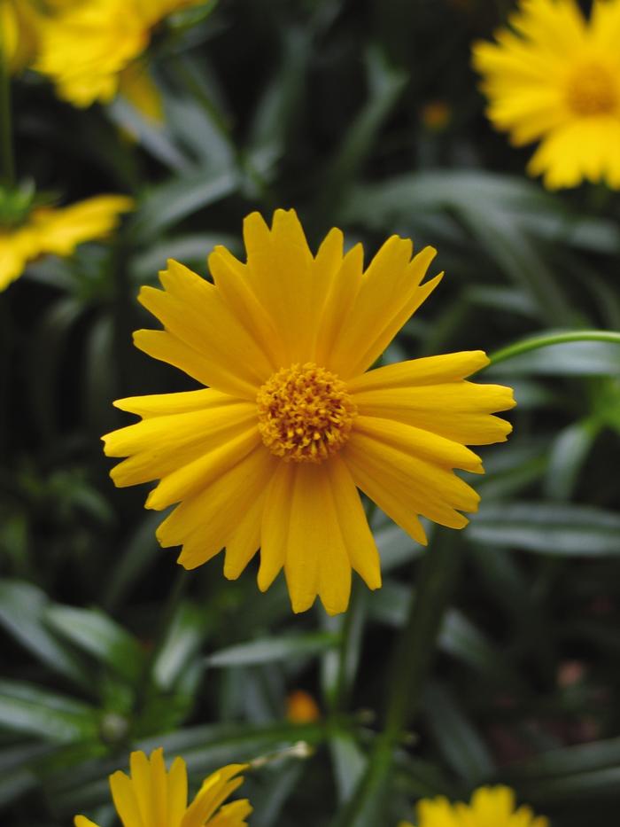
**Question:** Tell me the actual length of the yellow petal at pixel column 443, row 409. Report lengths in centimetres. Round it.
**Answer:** 2

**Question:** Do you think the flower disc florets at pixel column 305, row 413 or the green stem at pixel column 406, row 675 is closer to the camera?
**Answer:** flower disc florets

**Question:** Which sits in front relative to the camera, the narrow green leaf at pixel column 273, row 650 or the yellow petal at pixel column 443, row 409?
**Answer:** yellow petal

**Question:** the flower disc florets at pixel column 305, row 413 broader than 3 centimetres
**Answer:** no

